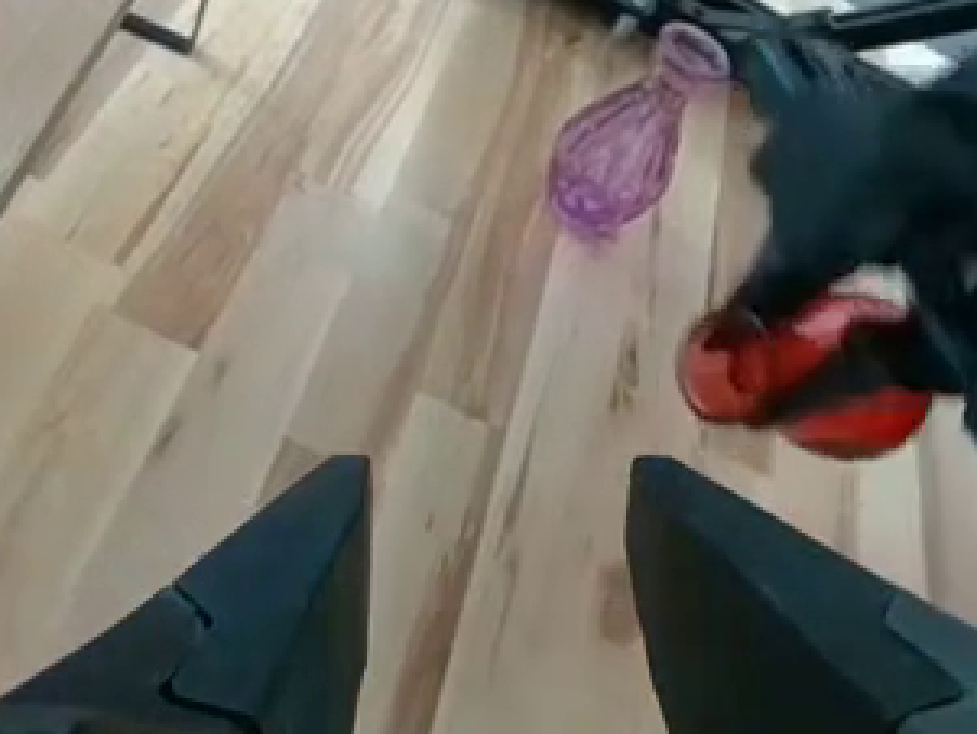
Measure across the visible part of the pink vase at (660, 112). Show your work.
Physical size ≈ 11.4 cm
Edges: (559, 214), (722, 51)
Size in pixels = √((722 − 559)² + (214 − 51)²) = 231 px
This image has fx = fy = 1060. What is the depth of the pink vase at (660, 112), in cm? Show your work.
Depth = focal length × physical size / size in pixels = 1060 × 11.4 / 231 = 52.3 cm
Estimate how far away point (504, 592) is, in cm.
41.3
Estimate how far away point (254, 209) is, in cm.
47.6
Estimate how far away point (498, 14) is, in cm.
64.0
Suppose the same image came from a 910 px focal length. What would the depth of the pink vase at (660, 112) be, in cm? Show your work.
Depth = focal length × physical size / size in pixels = 910 × 11.4 / 231 = 44.9 cm
